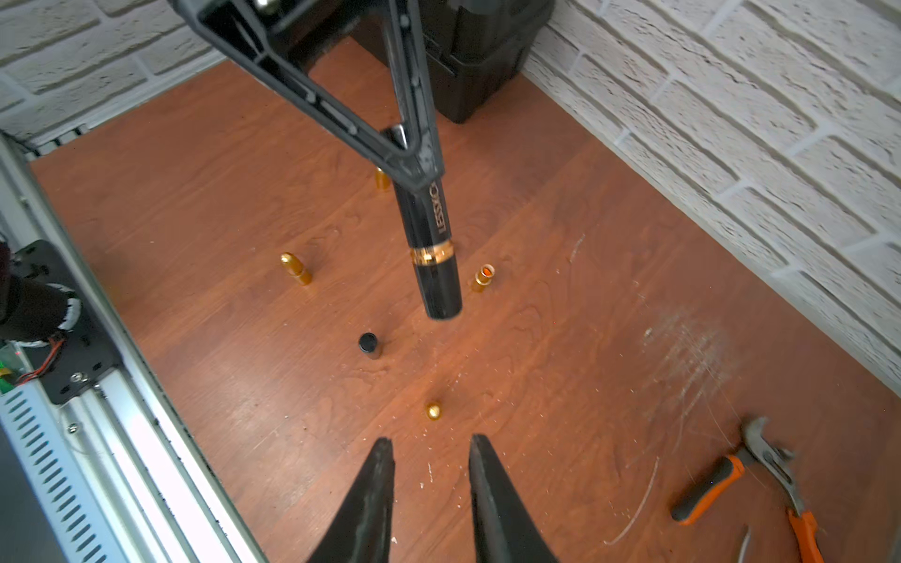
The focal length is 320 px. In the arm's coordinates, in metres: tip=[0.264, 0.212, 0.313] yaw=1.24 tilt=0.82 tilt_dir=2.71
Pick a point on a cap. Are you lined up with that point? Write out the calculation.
Cap: pixel (439, 292)
Spot straight below the gripper: (410, 415)
Gap right in the picture ~ 0.005 m
Gap up in the picture ~ 0.061 m
Picture right, in the arm's axes = (cos(yaw), sin(yaw)) = (cos(1.24), sin(1.24)) = (0.325, 0.946)
Picture up, in the arm's axes = (-sin(yaw), cos(yaw)) = (-0.946, 0.325)
Move = gap right * picture right + gap up * picture up = 0.005 * (0.325, 0.946) + 0.061 * (-0.946, 0.325) = (-0.056, 0.025) m
Goal = tip + move = (0.264, 0.212) + (-0.056, 0.025) = (0.208, 0.237) m
Length of the move = sqrt((-0.056)**2 + 0.025**2) = 0.061 m
Lined up (within 0.02 m)? 0.061 >= 0.02, so no
